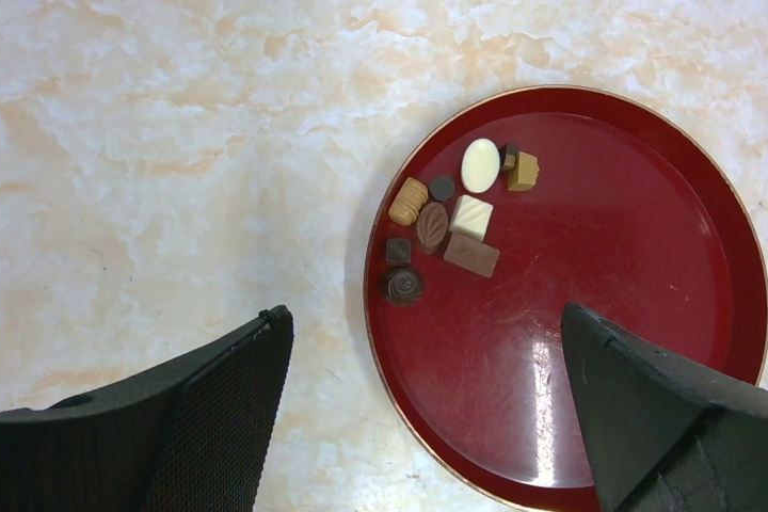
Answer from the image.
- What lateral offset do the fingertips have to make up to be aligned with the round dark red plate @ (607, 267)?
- right: 13.8 centimetres
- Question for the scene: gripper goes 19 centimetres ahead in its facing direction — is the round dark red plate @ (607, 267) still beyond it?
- no
